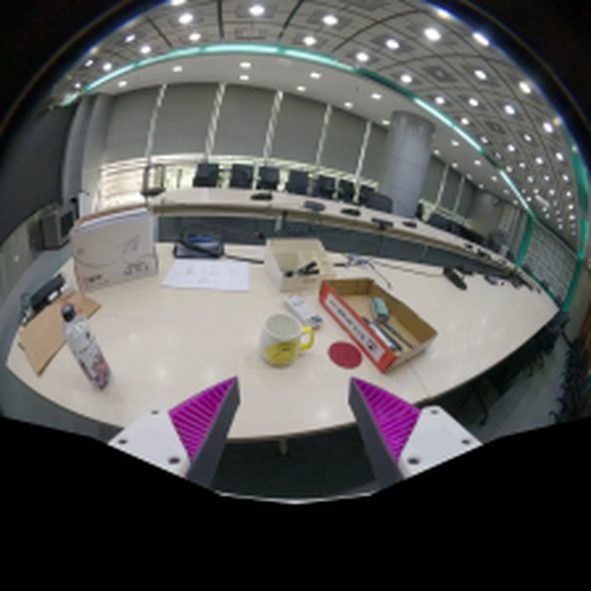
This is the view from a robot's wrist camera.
- Need to know how much deeper the spot at (x=270, y=207) is than the white table near (x=212, y=365). I need it in cm.
- 145.2 cm, approximately.
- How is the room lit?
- Brightly, by many ceiling lights
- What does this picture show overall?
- A fisheye view of a two-jawed gripper facing a table with a mug, a bottle, boxes and papers in a large conference room.
